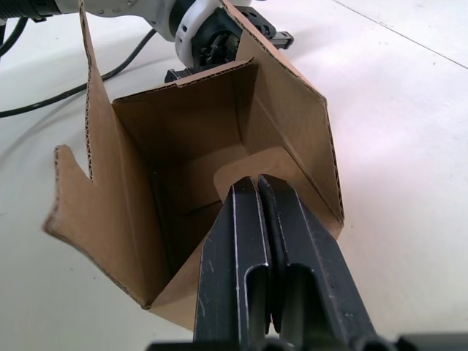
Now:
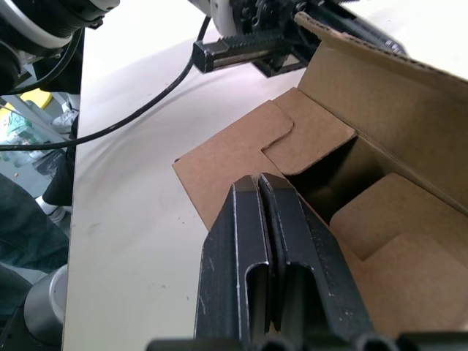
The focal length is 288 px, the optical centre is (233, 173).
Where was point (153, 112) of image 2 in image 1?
[82, 95]
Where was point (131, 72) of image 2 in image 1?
[62, 54]
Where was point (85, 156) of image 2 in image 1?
[1, 134]
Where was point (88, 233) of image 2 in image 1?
out of view
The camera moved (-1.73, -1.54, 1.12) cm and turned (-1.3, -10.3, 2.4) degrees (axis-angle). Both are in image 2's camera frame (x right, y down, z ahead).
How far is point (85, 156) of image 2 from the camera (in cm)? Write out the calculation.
Same point in image 1: (1, 134)
Lens distortion: small
Corrected for the turn = (1, 134) rotated by (1.3, 10.3, -2.4) degrees = (74, 140)
Parallax in y = 140 - 156 = -16 px
Pixels from centre = 140 - 173 = -33 px
Depth = (focal length * move down - pixels from centre * move ahead) / parallax = (288 * (-1.54) - (-33) * 1.12) / (-16) = (-443.52 - (-36.96)) / (-16) = -406.56 / (-16) = 25.4 cm
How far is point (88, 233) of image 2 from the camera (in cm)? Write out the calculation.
Same point in image 1: out of view, so can't triangulate
Depth by eye ~ 20.5 cm
